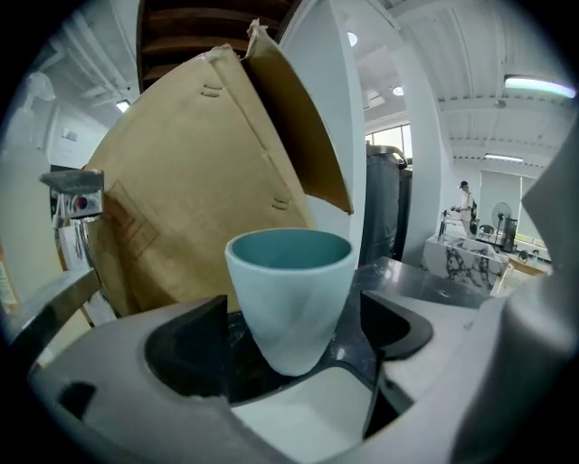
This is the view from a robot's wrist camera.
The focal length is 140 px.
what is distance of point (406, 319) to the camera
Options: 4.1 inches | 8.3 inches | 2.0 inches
2.0 inches
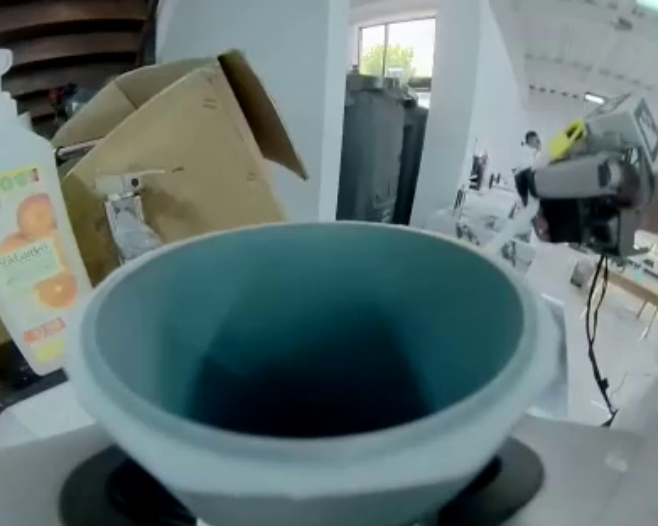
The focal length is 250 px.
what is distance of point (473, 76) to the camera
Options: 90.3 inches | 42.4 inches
42.4 inches
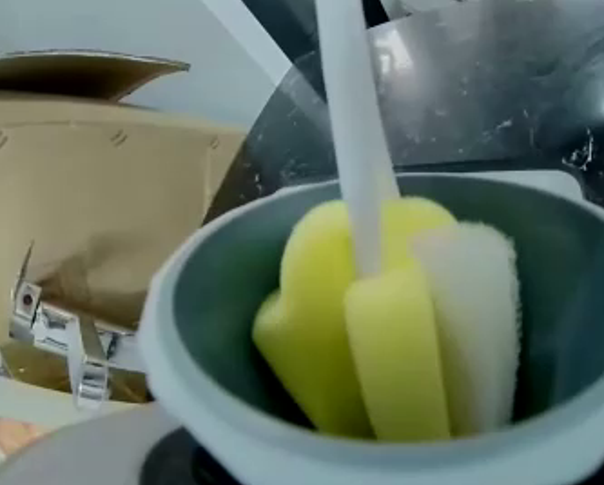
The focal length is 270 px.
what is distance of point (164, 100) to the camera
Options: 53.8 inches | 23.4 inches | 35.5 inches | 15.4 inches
35.5 inches
